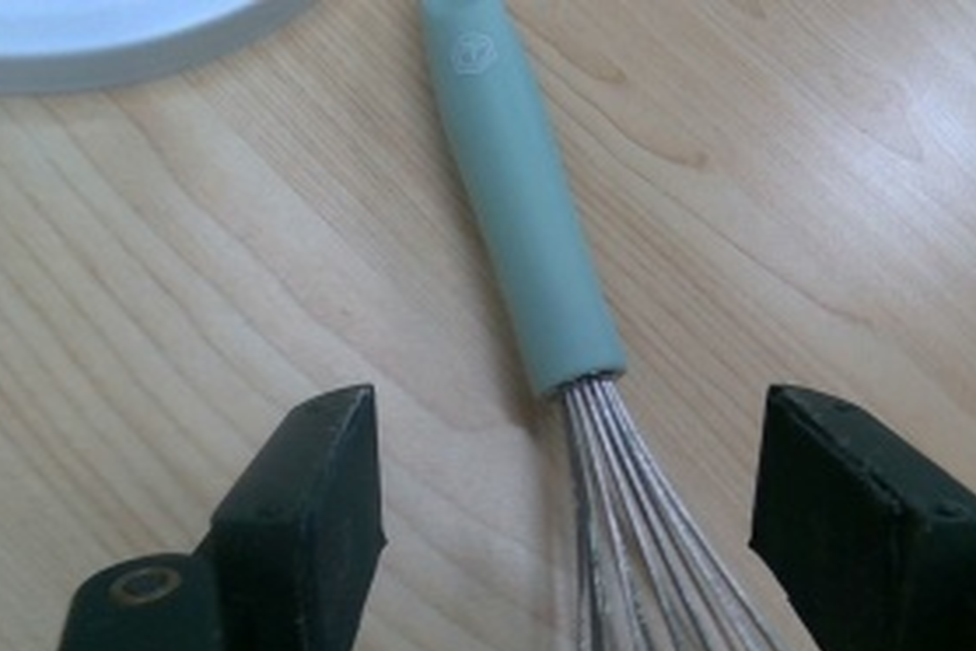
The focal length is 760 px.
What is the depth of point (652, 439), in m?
0.190
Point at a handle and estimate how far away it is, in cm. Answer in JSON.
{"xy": [522, 211], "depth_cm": 17.4}
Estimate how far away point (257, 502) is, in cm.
7.4
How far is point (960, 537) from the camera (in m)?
0.072
